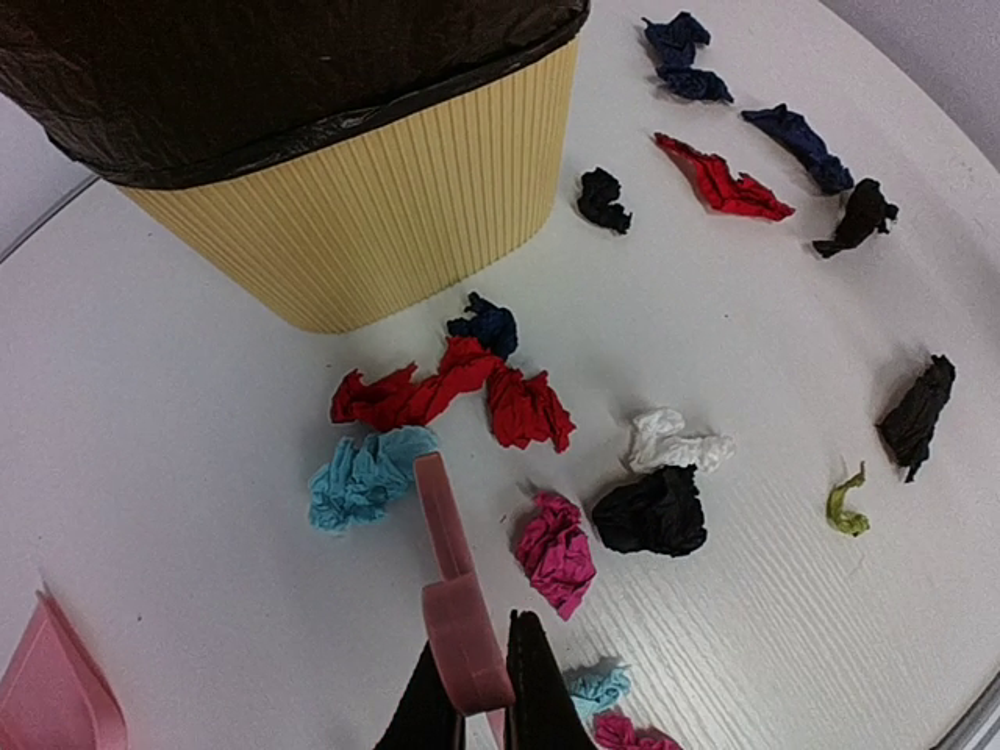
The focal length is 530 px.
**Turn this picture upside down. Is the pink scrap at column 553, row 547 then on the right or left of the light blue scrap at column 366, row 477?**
Left.

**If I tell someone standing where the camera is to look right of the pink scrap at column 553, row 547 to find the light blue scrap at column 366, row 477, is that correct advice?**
No.

